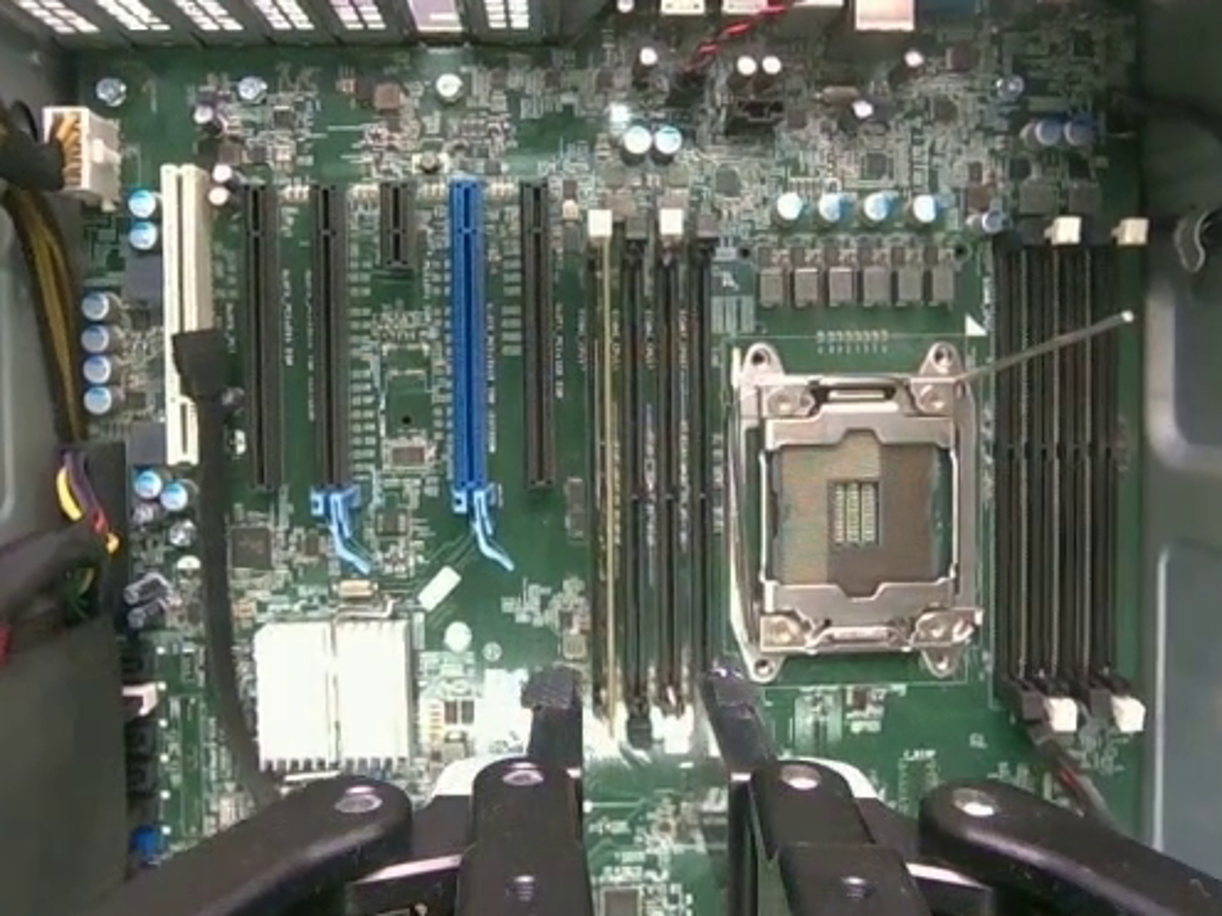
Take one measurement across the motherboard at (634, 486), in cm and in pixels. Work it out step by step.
Real span ≈ 30.5 cm
Opposite edges: (132, 521), (1137, 451)
Span in the image = √((1137 − 132)² + (521 − 451)²) = 1007 px
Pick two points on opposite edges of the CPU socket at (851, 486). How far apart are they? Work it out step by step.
Real span ≈ 8.5 cm
Opposite edges: (850, 375), (854, 654)
Span in the image = √((854 − 850)² + (654 − 375)²) = 279 px
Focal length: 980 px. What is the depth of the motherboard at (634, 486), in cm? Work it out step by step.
Distance = focal length × real span ÷ span in the image = 980 × 30.5 ÷ 1007 = 29.7 cm
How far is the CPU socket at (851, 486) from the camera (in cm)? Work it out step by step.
Distance = focal length × real span ÷ span in the image = 980 × 8.5 ÷ 279 = 29.9 cm
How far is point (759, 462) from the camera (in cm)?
29.5
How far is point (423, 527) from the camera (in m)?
0.29
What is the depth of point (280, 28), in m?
0.28
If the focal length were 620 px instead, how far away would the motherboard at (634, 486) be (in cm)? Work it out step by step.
Distance = focal length × real span ÷ span in the image = 620 × 30.5 ÷ 1007 = 18.8 cm
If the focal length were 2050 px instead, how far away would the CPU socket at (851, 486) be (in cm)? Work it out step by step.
Distance = focal length × real span ÷ span in the image = 2050 × 8.5 ÷ 279 = 62.5 cm
